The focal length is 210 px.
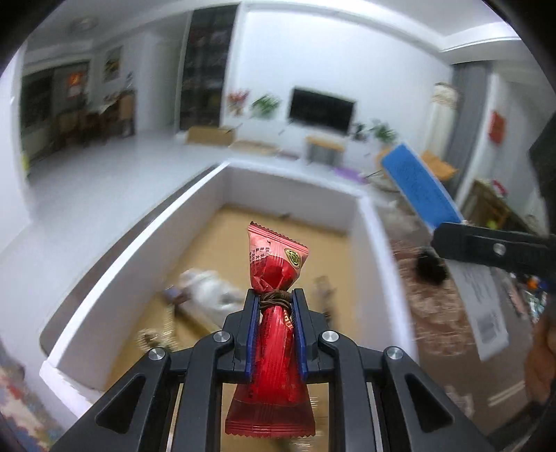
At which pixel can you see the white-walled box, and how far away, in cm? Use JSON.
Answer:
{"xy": [125, 254], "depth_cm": 20.0}

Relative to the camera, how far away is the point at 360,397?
0.149 ft

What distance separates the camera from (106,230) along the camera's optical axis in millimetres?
1201

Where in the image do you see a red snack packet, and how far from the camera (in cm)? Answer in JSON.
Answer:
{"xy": [275, 278], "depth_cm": 11.3}

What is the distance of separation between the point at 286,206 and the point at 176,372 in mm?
412

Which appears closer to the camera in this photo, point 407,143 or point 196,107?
point 407,143

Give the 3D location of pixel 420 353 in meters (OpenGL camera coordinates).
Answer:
(0.232, -0.176, -0.242)

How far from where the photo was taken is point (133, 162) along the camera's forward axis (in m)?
2.111

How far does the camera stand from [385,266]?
0.240m

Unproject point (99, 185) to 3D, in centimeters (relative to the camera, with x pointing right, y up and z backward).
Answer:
(-182.7, 59.1, -165.3)

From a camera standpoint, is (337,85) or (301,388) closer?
(301,388)

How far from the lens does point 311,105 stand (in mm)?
2457

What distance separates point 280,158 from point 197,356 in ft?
8.948

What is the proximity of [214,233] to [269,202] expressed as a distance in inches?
5.47

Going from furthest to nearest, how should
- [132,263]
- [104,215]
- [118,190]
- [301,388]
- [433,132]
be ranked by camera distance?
1. [433,132]
2. [118,190]
3. [104,215]
4. [132,263]
5. [301,388]

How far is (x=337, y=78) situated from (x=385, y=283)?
119.36 inches

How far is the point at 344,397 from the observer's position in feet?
0.152

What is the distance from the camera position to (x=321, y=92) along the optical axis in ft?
7.610

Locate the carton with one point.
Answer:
(420,184)

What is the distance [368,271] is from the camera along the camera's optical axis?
28.0cm
